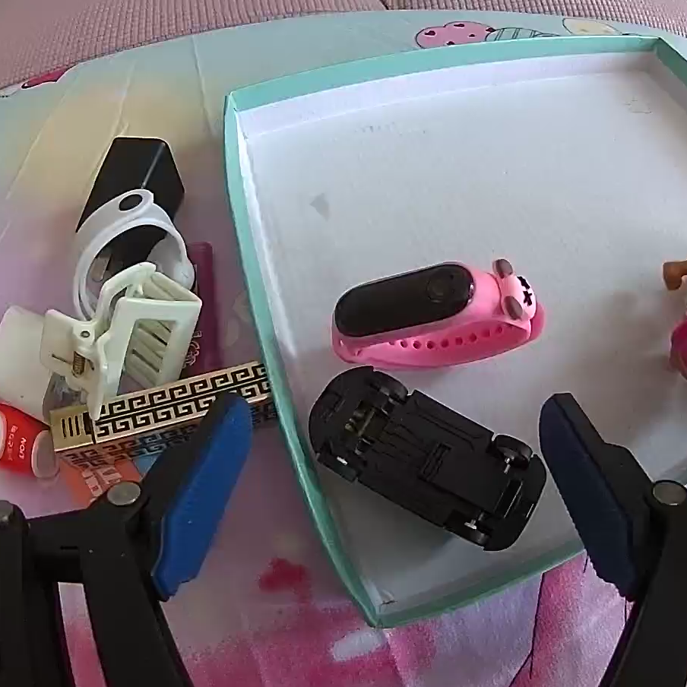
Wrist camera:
How far from the black toy car @ (476, 484) is the pink watch toy @ (447, 312)? Round it. -> The actual distance between the pink watch toy @ (447, 312) and the black toy car @ (476, 484) is close to 5 centimeters.
The red glue bottle @ (7, 436) from the gold-patterned bar @ (143, 422), distance? Round it. -> Straight-line distance, the red glue bottle @ (7, 436) to the gold-patterned bar @ (143, 422): 8 centimeters.
How long do you think the pink watch toy @ (447, 312) is? Round it. -> Measured along its longest side, the pink watch toy @ (447, 312) is about 6 centimeters.
Report the depth value at the white clip @ (118, 340). Round it. -> Along the camera's viewing axis, the white clip @ (118, 340) is 13 centimeters out.
